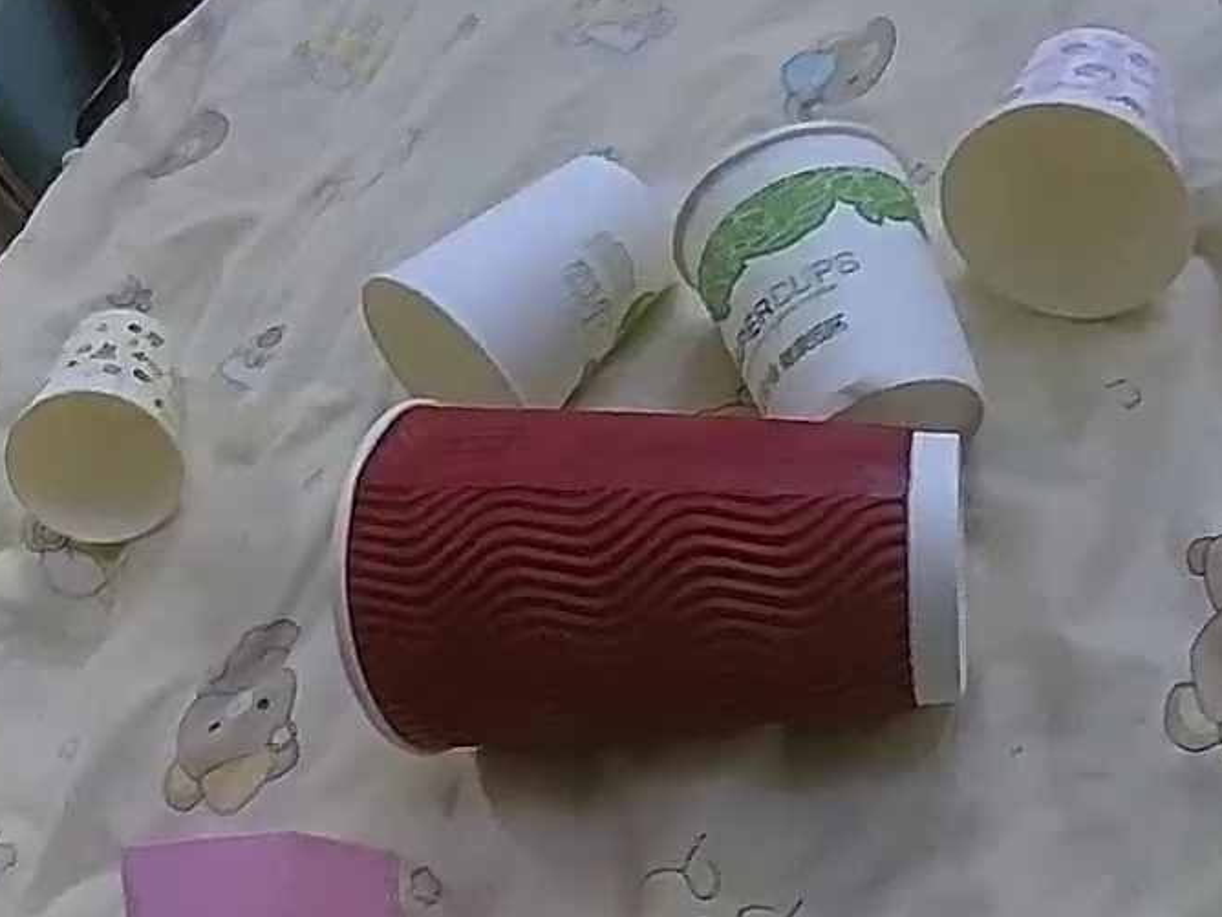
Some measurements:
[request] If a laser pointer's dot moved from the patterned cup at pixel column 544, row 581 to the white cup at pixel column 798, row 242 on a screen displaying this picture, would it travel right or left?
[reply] right
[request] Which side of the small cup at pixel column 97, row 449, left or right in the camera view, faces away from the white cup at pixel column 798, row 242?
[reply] left
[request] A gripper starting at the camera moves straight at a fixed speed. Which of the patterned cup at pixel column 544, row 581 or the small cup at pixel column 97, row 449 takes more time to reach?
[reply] the small cup
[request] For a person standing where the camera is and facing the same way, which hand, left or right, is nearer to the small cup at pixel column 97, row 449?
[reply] left
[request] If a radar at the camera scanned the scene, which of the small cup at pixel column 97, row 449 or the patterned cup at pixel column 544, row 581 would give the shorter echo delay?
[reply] the patterned cup
